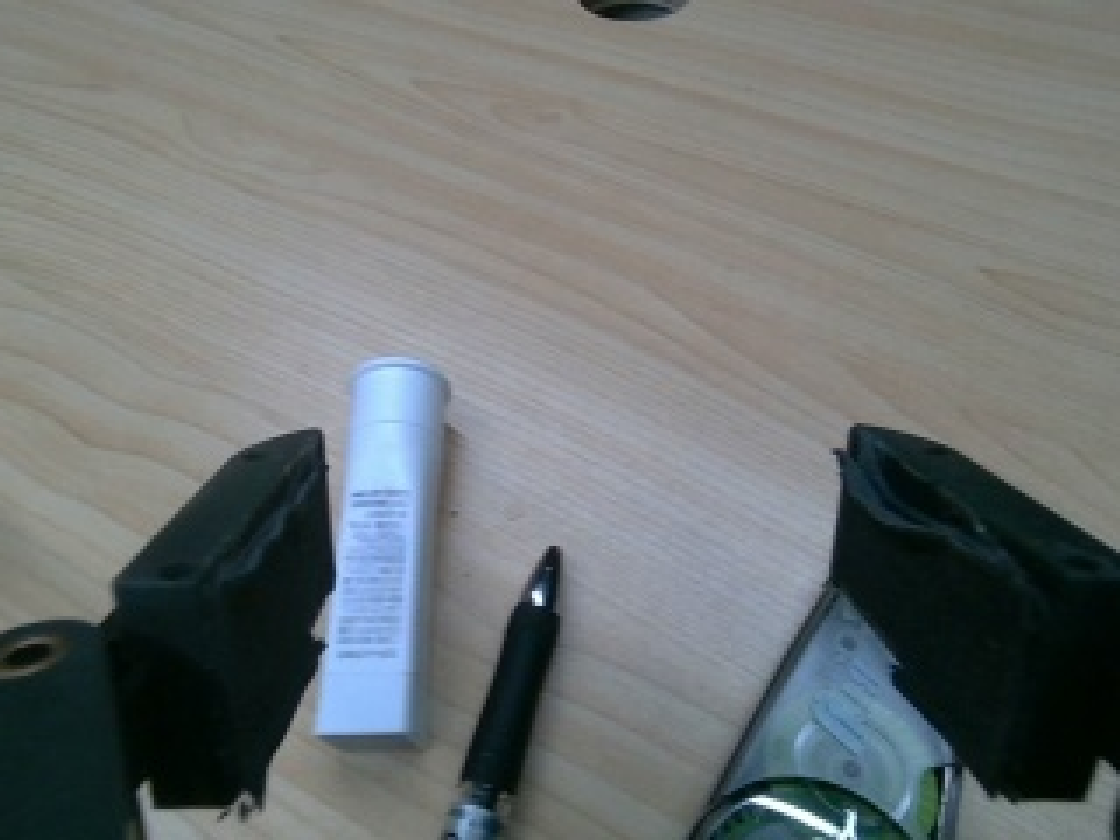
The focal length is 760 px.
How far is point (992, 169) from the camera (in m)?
0.256
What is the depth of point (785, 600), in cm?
17.7
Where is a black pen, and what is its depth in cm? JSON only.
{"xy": [498, 740], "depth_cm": 15.4}
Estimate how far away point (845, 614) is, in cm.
16.1
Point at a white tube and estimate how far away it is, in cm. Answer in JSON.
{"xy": [376, 673], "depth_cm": 15.3}
